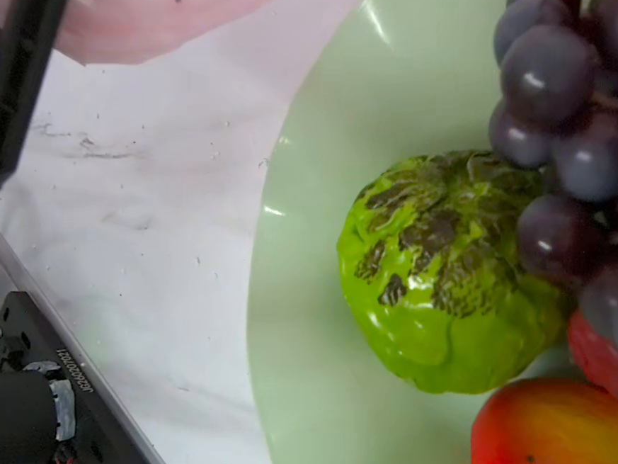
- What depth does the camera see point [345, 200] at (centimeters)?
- It's roughly 17.2 cm from the lens.
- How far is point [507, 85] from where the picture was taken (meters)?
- 0.093 m or so.
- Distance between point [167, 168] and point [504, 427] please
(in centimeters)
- It comes to 24.8 cm.
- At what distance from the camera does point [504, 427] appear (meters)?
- That's 0.131 m.
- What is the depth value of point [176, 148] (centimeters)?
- The camera is 31.1 cm from point [176, 148].
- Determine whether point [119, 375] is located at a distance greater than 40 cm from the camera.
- No.
